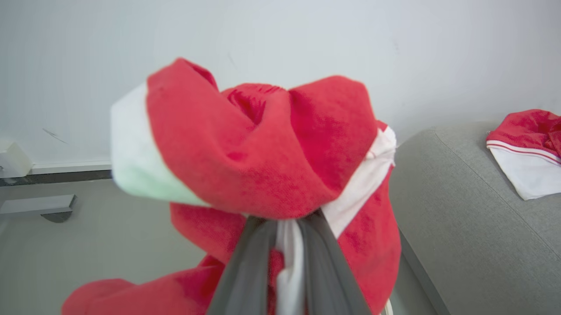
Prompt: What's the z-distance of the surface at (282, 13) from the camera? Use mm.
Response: ~460 millimetres.

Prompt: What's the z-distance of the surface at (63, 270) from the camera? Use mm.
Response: ~475 millimetres.

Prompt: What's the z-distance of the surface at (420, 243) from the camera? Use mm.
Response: ~485 millimetres.

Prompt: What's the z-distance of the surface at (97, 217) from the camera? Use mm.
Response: ~576 millimetres.

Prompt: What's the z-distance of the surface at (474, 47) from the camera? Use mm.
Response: ~608 millimetres.

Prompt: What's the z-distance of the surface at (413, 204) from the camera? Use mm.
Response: ~497 millimetres.

